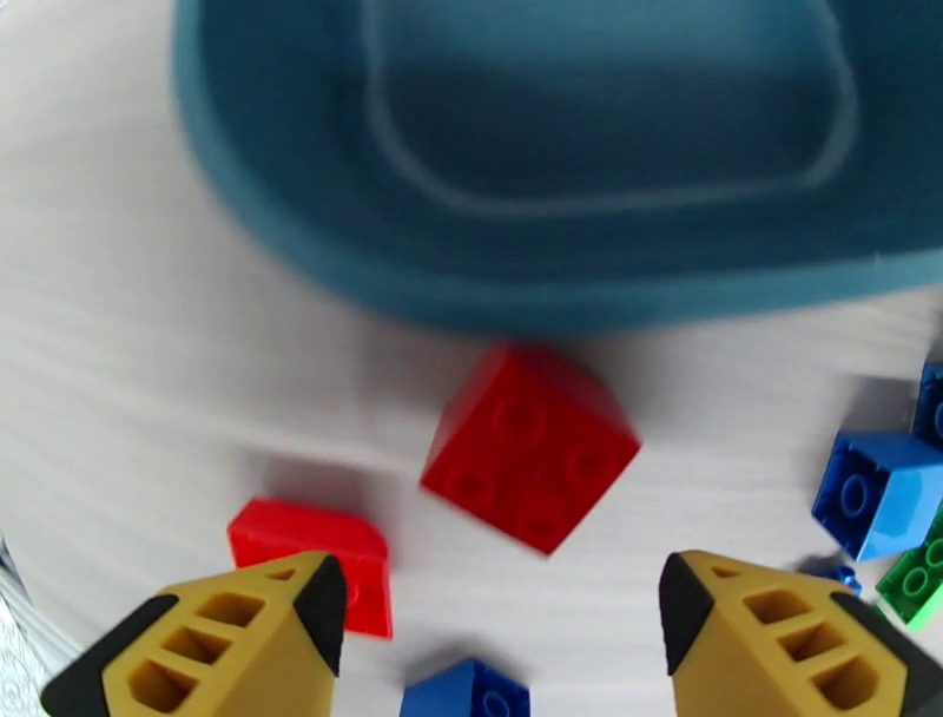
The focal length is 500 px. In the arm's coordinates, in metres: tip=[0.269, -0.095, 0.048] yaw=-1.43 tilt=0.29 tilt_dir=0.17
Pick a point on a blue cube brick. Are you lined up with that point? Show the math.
Blue cube brick: pixel (469, 688)
Going straight down, the gripper lands at: (494, 498)
Error right in the image ≈ -0.008 m
Error up in the image ≈ -0.071 m
Image right, in the arm's axes = (cos(yaw), sin(yaw)) = (cos(-1.43), sin(-1.43)) = (0.140, -0.990)
Image up, in the arm's axes = (-sin(yaw), cos(yaw)) = (0.990, 0.140)
Move = error right × image right + error up × image up = -0.008 × (0.140, -0.990) + (-0.071) × (0.990, 0.140) = (-0.071, -0.002) m
Goal = tip + move = (0.269, -0.095) + (-0.071, -0.002) = (0.198, -0.097) m
Length of the move = √((-0.071)² + (-0.002)²) = 0.071 m
Lined up (within 0.02 m)? 0.071 ≥ 0.02, so no
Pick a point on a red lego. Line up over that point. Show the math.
Red lego: pixel (535, 439)
Going straight down, the gripper lands at: (494, 498)
Error right in the image ≈ 0.006 m
Error up in the image ≈ 0.033 m
Image right, in the arm's axes = (cos(yaw), sin(yaw)) = (cos(-1.43), sin(-1.43)) = (0.140, -0.990)
Image up, in the arm's axes = (-sin(yaw), cos(yaw)) = (0.990, 0.140)
Move = error right × image right + error up × image up = 0.006 × (0.140, -0.990) + 0.033 × (0.990, 0.140) = (0.034, -0.001) m
Goal = tip + move = (0.269, -0.095) + (0.034, -0.001) = (0.303, -0.096) m
Length of the move = √(0.034² + (-0.001)²) = 0.034 m
Lined up before the move (within 0.02 m)? 0.034 ≥ 0.02, so no
